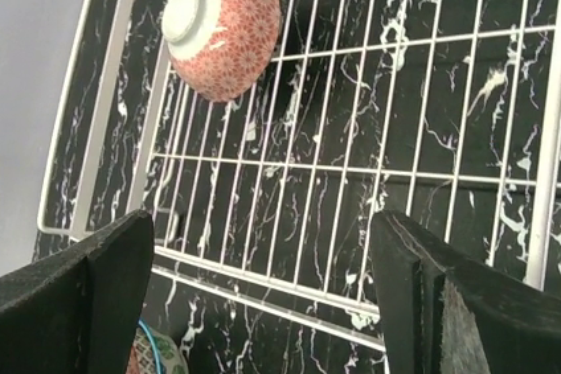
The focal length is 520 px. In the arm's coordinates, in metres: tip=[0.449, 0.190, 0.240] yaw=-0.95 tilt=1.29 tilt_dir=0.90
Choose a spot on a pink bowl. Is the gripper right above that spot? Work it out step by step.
Pink bowl: at (220, 23)
Spot straight below the gripper: (526, 267)
Error right in the picture ≈ -0.170 m
Error up in the picture ≈ 0.189 m
Picture right, in the arm's axes = (cos(yaw), sin(yaw)) = (cos(-0.95), sin(-0.95)) = (0.582, -0.813)
Picture up, in the arm's axes = (-sin(yaw), cos(yaw)) = (0.813, 0.582)
Move = error right × picture right + error up × picture up = -0.170 × (0.582, -0.813) + 0.189 × (0.813, 0.582) = (0.055, 0.248) m
Target = tip + move = (0.449, 0.190) + (0.055, 0.248) = (0.504, 0.438) m
Distance to move = √(0.055² + 0.248²) = 0.254 m
Lined up (within 0.02 m)? 0.254 ≥ 0.02, so no
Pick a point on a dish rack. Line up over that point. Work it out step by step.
Dish rack: at (241, 169)
Spot straight below the gripper: (526, 267)
Error right in the picture ≈ -0.243 m
Error up in the picture ≈ 0.106 m
Picture right, in the arm's axes = (cos(yaw), sin(yaw)) = (cos(-0.95), sin(-0.95)) = (0.582, -0.813)
Picture up, in the arm's axes = (-sin(yaw), cos(yaw)) = (0.813, 0.582)
Move = error right × picture right + error up × picture up = -0.243 × (0.582, -0.813) + 0.106 × (0.813, 0.582) = (-0.055, 0.259) m
Target = tip + move = (0.449, 0.190) + (-0.055, 0.259) = (0.394, 0.449) m
Distance to move = √((-0.055)² + 0.259²) = 0.265 m
Lined up before the move (within 0.02 m)? 0.265 ≥ 0.02, so no
